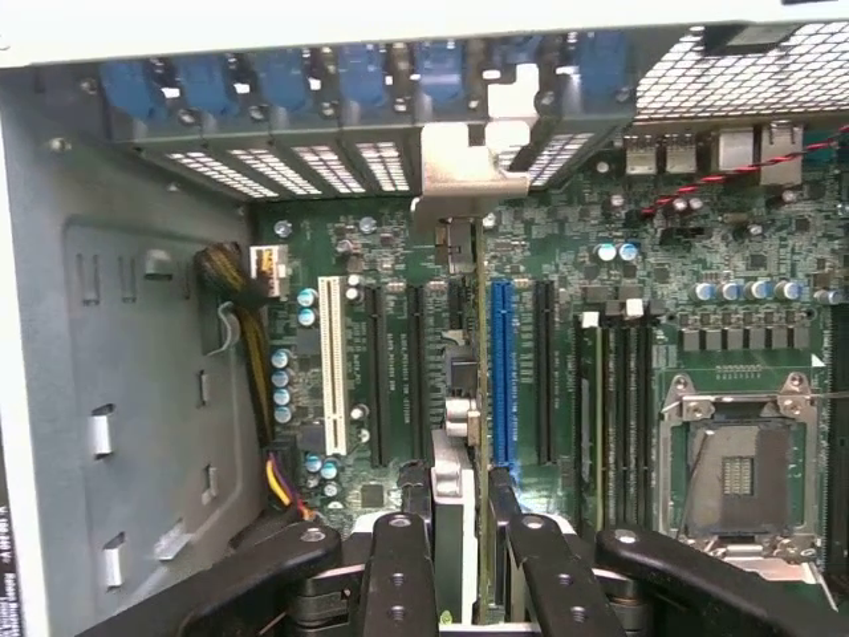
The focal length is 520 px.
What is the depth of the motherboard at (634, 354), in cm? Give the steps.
Actual size ≈ 27.6 cm
Edge pixels: (270, 352), (839, 356)
Apparent size = √((839 − 270)² + (356 − 352)²) = 569 px
Depth = focal length × actual size / apparent size = 520 × 27.6 / 569 = 25.2 cm
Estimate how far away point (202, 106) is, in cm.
13.9
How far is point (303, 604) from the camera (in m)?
0.095
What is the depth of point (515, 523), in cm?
11.0
